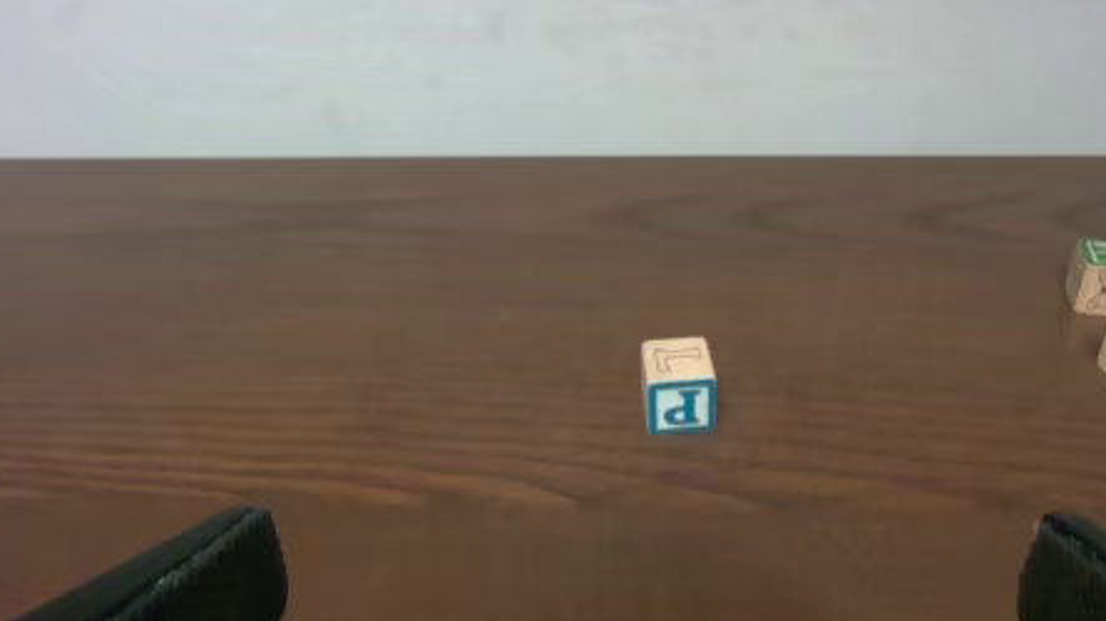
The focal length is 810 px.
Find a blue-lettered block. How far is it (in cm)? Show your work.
Location: (679, 368)
Endpoints: (677, 338), (683, 430)
Apparent size = √((683 - 677)² + (430 - 338)²) = 92 px
Real size ≈ 4.0 cm
Depth = focal length · real size / apparent size = 810 · 4.0 / 92 = 35.2 cm
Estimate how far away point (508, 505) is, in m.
0.33
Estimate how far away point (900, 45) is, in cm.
60.1
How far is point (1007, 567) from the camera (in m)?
0.29
